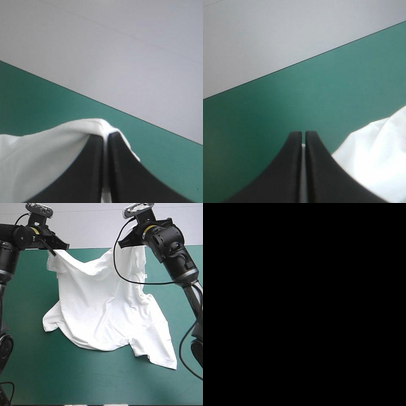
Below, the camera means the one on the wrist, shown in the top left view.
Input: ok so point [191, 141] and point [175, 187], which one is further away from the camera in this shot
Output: point [191, 141]
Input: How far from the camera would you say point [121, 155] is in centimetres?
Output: 9.1
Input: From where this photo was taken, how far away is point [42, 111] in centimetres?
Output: 49.8
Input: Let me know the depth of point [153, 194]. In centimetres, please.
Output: 6.4
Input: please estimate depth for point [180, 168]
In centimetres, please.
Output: 49.0
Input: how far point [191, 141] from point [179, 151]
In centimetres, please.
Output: 5.2
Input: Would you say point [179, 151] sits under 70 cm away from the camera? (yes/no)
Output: Yes
